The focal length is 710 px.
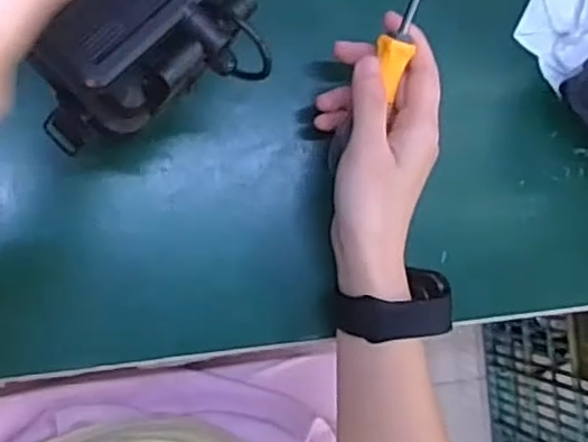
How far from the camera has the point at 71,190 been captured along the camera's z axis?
0.44m

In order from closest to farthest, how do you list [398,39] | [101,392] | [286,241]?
[398,39] → [286,241] → [101,392]

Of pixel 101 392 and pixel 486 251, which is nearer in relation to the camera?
pixel 486 251

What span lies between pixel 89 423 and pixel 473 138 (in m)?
0.36

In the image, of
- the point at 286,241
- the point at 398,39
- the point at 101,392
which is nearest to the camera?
the point at 398,39

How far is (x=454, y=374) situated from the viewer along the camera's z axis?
3.995ft

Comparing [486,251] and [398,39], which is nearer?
[398,39]

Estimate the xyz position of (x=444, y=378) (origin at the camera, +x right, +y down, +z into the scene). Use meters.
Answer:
(0.236, 0.254, 1.217)

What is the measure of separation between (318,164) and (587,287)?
203mm

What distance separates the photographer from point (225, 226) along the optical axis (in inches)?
18.05

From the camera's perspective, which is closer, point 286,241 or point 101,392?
point 286,241

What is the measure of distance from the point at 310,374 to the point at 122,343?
192 millimetres

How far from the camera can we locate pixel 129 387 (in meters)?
0.58

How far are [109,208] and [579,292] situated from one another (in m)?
0.32

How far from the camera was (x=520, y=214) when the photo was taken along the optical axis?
0.50 m

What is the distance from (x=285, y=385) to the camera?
1.924 feet

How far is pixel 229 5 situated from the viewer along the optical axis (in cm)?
32.1

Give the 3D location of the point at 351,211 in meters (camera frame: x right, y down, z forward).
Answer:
(0.030, -0.007, 0.421)

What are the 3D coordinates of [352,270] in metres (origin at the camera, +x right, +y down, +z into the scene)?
(0.031, 0.028, 0.428)

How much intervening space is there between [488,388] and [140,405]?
0.77 metres

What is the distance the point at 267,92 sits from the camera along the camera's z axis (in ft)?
1.54

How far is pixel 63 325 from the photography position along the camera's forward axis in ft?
1.46

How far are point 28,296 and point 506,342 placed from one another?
0.91 metres
